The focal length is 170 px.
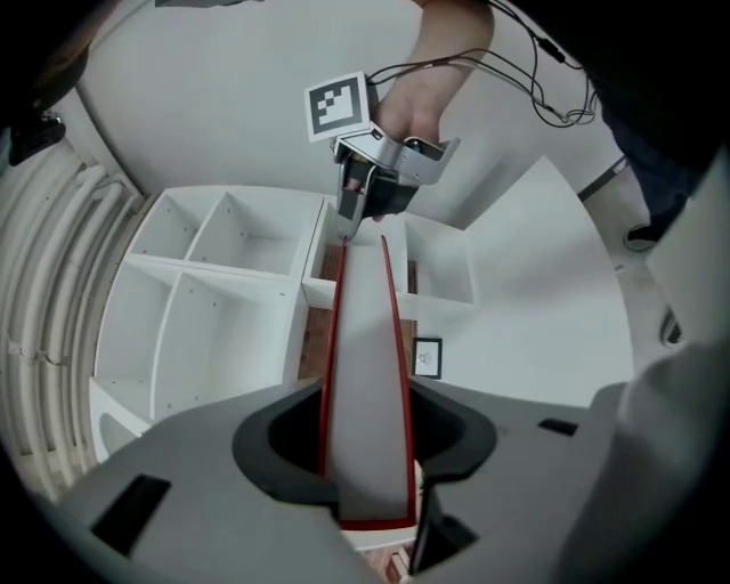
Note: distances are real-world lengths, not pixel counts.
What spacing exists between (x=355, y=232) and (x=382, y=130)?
0.124 m

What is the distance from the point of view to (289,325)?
13.46 inches

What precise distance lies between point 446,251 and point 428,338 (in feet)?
1.135

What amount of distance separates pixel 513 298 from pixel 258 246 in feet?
2.886

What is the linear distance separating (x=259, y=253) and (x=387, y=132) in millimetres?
666

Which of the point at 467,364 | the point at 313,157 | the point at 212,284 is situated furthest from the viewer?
the point at 313,157

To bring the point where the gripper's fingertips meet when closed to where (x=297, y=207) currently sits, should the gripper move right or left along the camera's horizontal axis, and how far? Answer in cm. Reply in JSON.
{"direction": "left", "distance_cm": 22.1}

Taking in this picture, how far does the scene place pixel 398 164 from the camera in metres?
0.155

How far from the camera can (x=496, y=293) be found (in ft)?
1.329

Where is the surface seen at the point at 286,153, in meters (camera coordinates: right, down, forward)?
(-0.344, -0.615, 0.612)

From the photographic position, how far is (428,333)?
64.4 centimetres

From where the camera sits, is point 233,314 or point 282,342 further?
point 233,314

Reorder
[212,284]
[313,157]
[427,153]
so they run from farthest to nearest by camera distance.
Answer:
1. [313,157]
2. [212,284]
3. [427,153]

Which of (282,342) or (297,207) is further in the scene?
(297,207)

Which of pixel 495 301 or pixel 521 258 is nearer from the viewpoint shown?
pixel 521 258

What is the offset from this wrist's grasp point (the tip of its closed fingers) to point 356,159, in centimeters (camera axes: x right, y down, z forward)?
(-1.6, -19.6, 5.0)

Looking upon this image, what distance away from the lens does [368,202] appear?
20.8 cm

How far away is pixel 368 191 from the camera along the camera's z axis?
0.181 metres

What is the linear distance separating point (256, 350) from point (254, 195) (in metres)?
0.507

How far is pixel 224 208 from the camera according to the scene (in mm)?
430

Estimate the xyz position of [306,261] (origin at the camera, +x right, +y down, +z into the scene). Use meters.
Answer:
(-0.140, -0.071, 0.403)

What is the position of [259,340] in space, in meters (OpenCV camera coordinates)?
(-0.356, 0.170, 0.525)

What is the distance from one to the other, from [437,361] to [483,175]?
2.793 feet

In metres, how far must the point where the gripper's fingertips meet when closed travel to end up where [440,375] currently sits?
0.604

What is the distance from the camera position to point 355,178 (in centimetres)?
17.3

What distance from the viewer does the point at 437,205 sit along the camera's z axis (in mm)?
838

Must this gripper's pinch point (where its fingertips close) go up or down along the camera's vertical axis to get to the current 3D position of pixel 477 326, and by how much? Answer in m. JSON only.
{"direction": "down", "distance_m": 0.055}
